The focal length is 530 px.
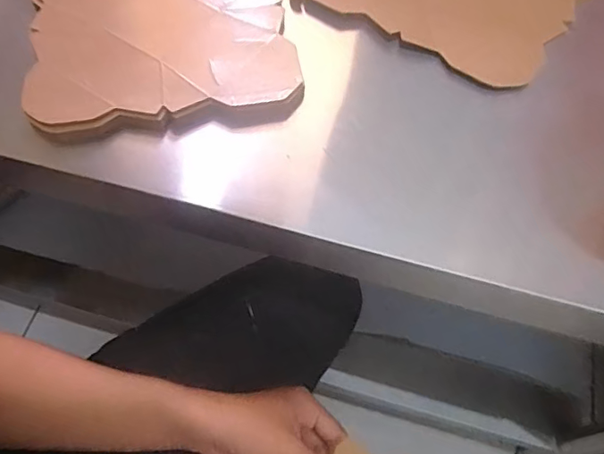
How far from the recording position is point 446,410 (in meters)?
0.973

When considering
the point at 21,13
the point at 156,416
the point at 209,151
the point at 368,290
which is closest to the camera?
the point at 156,416

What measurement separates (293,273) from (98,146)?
10.58 inches

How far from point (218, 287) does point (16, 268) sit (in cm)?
66.7

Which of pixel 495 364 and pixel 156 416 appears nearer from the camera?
pixel 156 416

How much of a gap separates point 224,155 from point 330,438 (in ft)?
0.836

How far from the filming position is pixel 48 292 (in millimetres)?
1061

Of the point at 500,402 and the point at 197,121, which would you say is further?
the point at 500,402

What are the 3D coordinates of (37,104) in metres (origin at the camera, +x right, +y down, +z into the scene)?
(-0.230, -0.107, 0.441)

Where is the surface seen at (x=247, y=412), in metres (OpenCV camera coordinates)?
(-0.045, 0.146, 0.418)

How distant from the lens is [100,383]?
1.347 ft

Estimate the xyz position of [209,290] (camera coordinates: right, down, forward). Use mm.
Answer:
(-106, 72, 593)

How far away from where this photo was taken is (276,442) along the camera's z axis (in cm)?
41.1

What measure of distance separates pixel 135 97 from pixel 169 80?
3.5cm

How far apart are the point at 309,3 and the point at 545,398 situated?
79.7cm

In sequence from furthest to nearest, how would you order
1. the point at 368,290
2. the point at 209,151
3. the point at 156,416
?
1. the point at 368,290
2. the point at 209,151
3. the point at 156,416

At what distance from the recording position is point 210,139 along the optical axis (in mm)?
450

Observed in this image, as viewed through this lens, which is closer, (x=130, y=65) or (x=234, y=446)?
(x=234, y=446)

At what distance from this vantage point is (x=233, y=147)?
1.479ft

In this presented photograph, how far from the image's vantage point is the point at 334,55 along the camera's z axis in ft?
1.655

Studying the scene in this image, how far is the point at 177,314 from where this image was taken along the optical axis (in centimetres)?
57.7

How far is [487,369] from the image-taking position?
99.1cm

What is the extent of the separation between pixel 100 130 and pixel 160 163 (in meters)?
0.063
